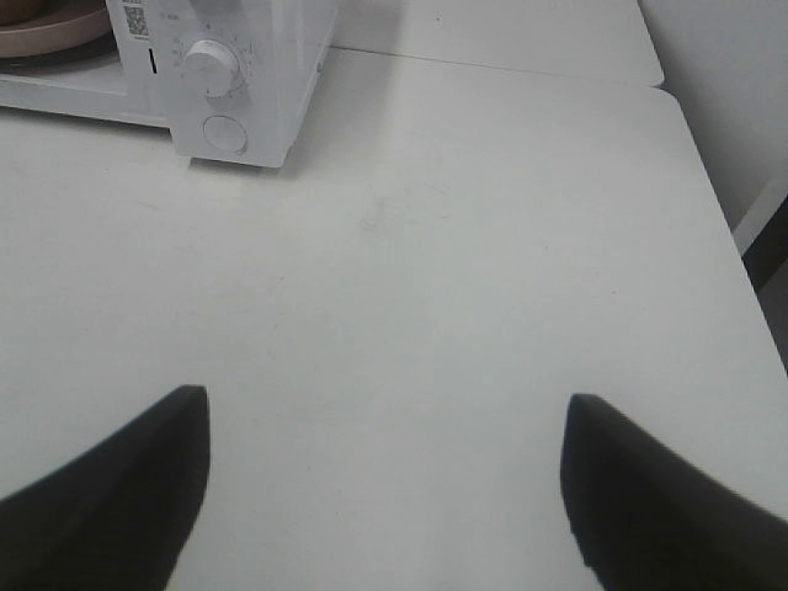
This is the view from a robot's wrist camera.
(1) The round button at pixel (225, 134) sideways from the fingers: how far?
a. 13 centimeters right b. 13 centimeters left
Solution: b. 13 centimeters left
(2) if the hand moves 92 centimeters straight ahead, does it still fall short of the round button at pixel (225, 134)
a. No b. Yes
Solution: a. No
